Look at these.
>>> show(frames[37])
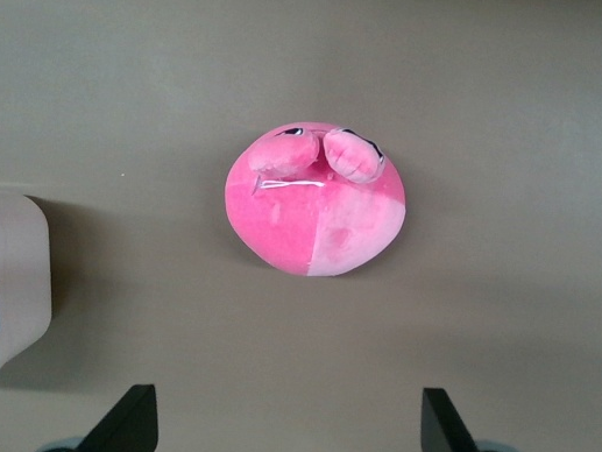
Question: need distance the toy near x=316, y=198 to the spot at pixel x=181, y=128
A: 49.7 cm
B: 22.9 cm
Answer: B

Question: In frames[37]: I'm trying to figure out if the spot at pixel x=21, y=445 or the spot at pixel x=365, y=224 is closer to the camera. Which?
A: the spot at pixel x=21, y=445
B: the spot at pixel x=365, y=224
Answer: B

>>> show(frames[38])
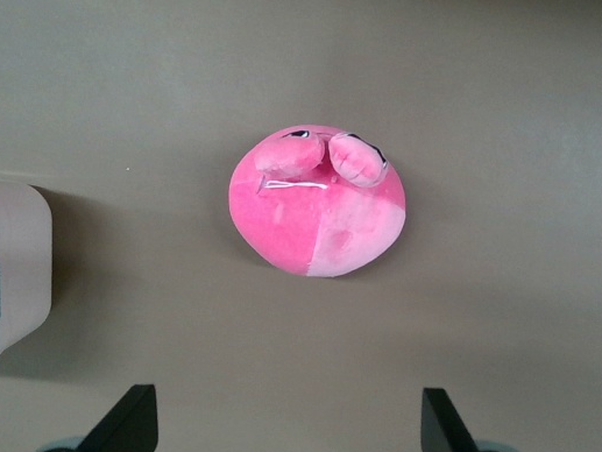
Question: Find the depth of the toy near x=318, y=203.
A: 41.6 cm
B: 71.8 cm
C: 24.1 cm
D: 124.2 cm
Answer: A

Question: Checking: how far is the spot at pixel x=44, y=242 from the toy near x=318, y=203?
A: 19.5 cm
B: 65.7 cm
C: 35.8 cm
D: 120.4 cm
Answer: C

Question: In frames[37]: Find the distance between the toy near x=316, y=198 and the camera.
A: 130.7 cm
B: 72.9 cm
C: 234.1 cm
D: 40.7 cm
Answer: D

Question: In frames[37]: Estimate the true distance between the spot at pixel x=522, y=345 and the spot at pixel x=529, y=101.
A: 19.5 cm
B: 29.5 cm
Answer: B

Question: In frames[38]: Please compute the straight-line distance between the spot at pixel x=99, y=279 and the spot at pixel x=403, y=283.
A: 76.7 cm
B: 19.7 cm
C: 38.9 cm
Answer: C

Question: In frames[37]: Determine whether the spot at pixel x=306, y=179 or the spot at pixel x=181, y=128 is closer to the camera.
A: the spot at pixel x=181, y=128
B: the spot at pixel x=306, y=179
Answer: B

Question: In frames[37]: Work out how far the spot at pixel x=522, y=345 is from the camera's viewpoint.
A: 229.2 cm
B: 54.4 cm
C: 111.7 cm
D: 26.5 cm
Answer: B

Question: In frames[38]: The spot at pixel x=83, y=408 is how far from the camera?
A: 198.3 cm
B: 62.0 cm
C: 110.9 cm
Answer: B

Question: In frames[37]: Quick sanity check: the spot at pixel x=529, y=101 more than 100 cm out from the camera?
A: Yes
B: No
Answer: B

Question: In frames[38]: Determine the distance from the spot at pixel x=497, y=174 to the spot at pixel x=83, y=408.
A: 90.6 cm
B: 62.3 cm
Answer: B

